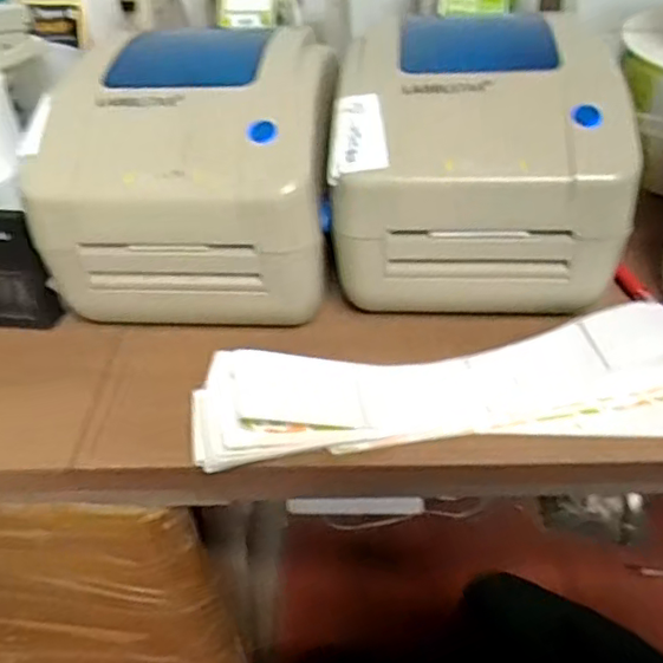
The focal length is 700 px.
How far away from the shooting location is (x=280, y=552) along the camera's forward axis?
1185 mm

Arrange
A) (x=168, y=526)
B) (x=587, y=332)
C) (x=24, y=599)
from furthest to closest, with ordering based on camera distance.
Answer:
(x=24, y=599) → (x=168, y=526) → (x=587, y=332)

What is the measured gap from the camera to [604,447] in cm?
44.4

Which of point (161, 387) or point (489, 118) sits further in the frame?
point (161, 387)

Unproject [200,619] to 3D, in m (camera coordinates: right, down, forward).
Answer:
(-0.120, 0.263, 0.647)

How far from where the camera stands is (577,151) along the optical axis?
436mm

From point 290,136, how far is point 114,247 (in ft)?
0.457

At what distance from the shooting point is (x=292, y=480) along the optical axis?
1.724ft

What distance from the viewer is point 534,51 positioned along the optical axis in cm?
48.8

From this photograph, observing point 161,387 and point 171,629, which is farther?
point 171,629

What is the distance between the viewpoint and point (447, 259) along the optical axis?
18.74 inches

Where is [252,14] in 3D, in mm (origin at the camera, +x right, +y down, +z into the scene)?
(-77, -307, 674)

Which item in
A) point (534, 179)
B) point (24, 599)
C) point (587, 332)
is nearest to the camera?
point (534, 179)

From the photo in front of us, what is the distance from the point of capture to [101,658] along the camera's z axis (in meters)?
0.701

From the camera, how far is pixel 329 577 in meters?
1.146

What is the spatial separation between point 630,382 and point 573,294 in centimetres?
7.1

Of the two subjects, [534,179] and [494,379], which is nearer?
[534,179]

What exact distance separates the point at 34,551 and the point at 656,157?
0.628 metres

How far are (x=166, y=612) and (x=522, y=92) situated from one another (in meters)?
0.511

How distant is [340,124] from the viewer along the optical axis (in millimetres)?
460

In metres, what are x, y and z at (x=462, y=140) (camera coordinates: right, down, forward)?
(0.085, -0.124, 0.448)

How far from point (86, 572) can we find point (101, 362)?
0.186 metres

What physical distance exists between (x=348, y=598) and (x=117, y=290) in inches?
31.29
